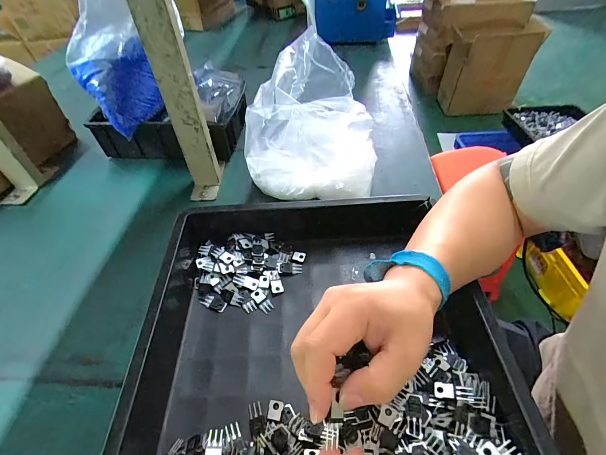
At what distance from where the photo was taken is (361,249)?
1.585 feet

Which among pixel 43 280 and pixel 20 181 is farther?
pixel 20 181

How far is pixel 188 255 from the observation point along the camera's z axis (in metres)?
0.463

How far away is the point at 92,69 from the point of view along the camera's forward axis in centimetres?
59.9

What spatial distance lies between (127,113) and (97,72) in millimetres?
92

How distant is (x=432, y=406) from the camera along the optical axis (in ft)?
1.036

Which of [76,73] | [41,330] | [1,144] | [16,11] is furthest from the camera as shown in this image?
[16,11]

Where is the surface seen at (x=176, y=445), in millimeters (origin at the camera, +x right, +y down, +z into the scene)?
(-126, 216, 316)

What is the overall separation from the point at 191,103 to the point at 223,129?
5.06 inches

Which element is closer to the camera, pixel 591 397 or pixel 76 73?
pixel 591 397

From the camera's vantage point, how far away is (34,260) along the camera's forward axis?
20.89 inches

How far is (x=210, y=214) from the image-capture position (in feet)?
1.474

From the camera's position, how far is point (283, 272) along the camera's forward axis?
0.451m

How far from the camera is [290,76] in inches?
17.18

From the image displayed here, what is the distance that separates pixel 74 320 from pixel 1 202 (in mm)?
359

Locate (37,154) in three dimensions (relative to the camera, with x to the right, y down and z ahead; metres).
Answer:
(-0.531, -0.146, 0.635)

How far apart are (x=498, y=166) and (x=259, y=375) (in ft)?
1.199

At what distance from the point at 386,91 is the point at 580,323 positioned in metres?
0.731

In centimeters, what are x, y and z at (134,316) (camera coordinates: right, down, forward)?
(-22.5, 11.9, 42.4)

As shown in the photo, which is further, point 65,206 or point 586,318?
point 65,206

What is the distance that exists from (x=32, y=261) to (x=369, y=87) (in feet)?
2.832

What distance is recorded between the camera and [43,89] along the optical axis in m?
0.662

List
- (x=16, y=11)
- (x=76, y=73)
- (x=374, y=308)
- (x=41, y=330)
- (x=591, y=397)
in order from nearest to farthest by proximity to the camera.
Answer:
(x=374, y=308) → (x=591, y=397) → (x=41, y=330) → (x=76, y=73) → (x=16, y=11)
